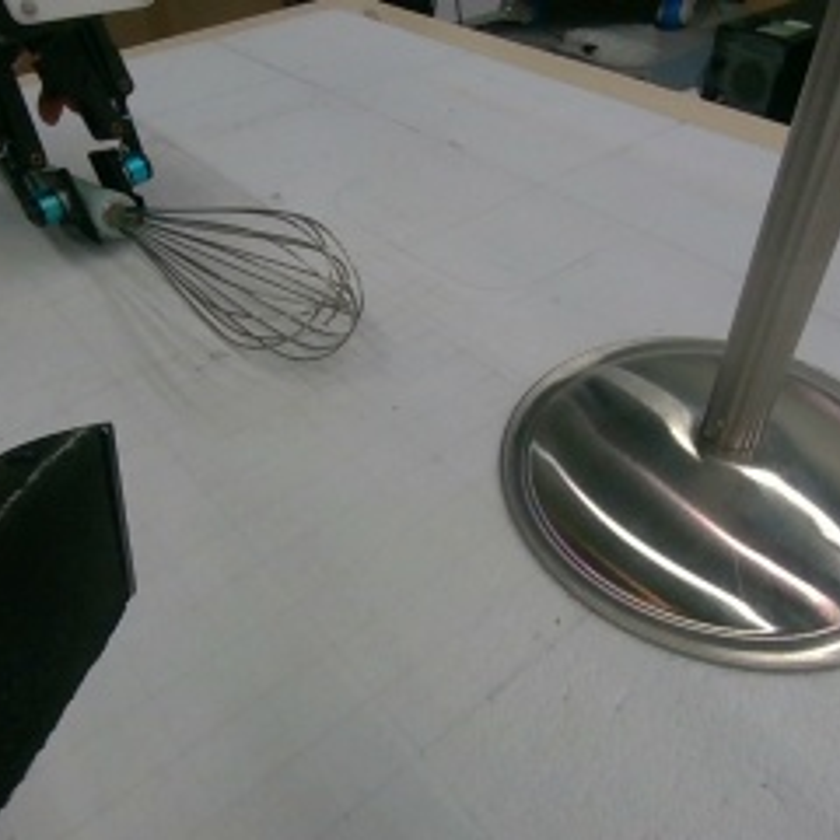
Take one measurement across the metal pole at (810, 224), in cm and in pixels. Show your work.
True size ≈ 1.8 cm
Opposite edges: (769, 208), (838, 235)
Size in pixels = √((838 − 769)² + (235 − 208)²) = 74 px
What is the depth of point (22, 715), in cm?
7.1
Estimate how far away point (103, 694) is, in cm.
20.8
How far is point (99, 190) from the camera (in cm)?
38.0
